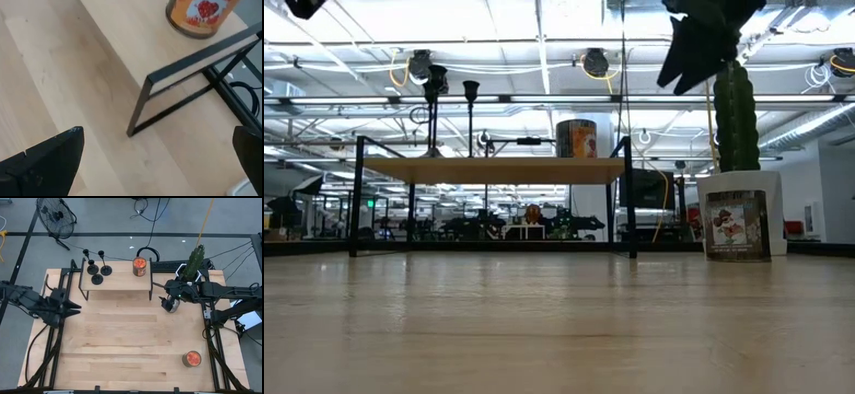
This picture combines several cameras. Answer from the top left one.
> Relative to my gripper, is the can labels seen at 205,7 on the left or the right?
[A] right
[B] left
A
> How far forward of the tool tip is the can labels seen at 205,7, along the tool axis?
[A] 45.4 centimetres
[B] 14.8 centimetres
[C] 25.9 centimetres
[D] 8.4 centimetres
B
